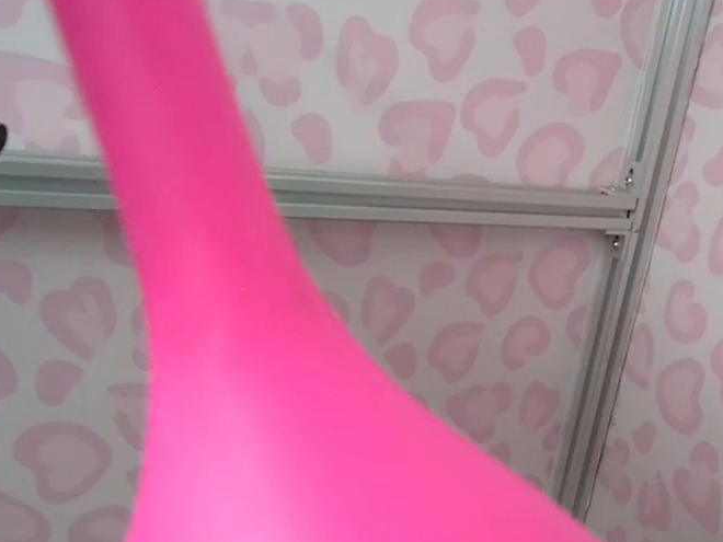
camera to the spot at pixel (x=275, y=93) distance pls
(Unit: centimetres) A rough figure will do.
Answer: The camera is 62 centimetres from the spot at pixel (x=275, y=93).
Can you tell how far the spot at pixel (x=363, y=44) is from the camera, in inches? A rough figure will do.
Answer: Its depth is about 25 inches.
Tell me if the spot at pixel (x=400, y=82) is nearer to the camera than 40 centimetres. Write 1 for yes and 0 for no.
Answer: 0
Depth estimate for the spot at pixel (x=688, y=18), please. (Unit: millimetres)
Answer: 677 millimetres from the camera.
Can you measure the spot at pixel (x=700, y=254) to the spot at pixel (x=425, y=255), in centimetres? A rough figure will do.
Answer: approx 26 centimetres
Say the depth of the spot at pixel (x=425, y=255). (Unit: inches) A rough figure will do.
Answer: It's 27 inches away.
